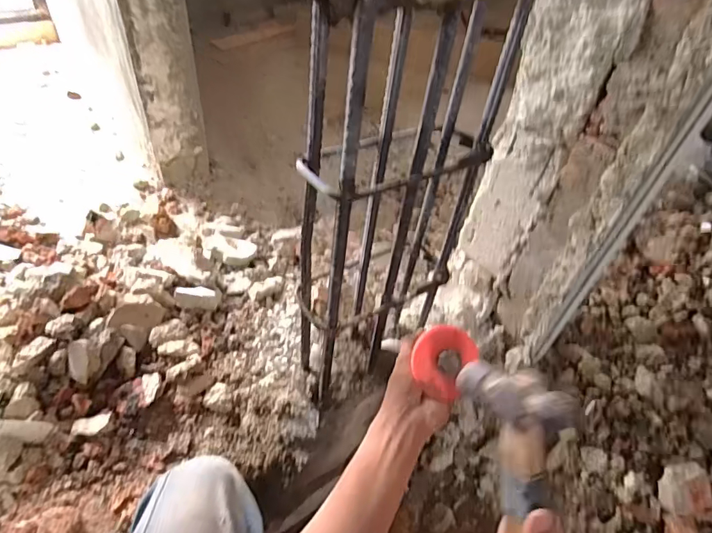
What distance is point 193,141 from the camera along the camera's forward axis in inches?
50.29

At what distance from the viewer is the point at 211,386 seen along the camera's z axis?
2.517 ft

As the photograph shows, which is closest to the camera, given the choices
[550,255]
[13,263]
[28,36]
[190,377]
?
[550,255]

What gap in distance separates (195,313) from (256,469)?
0.321 metres

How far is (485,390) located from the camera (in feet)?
1.357

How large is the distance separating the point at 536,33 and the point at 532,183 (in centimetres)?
19.8

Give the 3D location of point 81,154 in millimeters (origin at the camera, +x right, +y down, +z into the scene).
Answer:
(-865, -353, 1423)

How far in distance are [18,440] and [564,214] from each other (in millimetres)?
834

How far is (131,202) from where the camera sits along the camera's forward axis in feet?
4.215

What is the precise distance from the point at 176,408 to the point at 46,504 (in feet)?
0.678

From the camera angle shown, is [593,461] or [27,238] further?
[27,238]

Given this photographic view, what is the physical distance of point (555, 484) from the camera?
0.847 metres

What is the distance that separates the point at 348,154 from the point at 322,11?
0.323ft

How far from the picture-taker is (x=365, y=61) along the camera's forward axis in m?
0.299

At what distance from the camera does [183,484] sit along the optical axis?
570 mm

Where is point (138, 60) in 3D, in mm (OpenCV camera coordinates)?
(-519, -491, 1079)

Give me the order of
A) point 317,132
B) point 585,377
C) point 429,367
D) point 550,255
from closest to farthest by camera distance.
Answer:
point 317,132, point 429,367, point 550,255, point 585,377

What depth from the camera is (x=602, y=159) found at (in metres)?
0.573

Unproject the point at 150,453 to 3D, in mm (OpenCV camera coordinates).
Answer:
(-319, 289, 705)

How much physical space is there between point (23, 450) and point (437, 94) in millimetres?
723

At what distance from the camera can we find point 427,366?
0.495 m

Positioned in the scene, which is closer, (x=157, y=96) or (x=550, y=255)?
(x=550, y=255)

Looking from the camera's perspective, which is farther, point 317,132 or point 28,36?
point 28,36
